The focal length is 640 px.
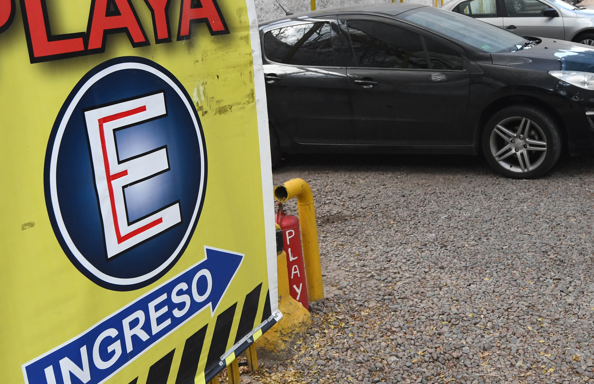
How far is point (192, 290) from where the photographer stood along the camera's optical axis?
7.97 ft

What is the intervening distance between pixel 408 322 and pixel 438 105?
8.89 feet

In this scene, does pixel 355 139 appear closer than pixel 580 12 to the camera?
Yes

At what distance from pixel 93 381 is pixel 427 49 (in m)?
4.39

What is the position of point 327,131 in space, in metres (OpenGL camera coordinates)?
(0.30, 0.58, -6.08)

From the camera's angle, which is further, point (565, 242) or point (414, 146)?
point (414, 146)

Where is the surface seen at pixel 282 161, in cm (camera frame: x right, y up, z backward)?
(-15, 33, -689)

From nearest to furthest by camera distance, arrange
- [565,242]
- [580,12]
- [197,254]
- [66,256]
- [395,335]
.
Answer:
1. [66,256]
2. [197,254]
3. [395,335]
4. [565,242]
5. [580,12]

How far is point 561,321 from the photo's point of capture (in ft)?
10.7

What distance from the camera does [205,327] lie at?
2.53 m

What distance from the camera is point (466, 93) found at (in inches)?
216

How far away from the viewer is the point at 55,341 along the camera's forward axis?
191 centimetres

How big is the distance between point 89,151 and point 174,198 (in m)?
0.40

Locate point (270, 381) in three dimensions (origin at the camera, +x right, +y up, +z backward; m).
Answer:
(-0.12, -0.88, -3.04)

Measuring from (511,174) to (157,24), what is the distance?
4.13 meters

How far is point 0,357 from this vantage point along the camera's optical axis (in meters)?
1.75

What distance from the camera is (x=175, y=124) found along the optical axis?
2.27 m

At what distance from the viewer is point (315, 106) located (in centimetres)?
603

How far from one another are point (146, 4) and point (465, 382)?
2068 millimetres

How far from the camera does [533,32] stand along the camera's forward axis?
1121 cm

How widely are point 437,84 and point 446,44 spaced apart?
14.3 inches

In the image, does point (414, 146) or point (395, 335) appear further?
point (414, 146)

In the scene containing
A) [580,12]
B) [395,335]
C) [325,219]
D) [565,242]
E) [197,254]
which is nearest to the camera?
[197,254]
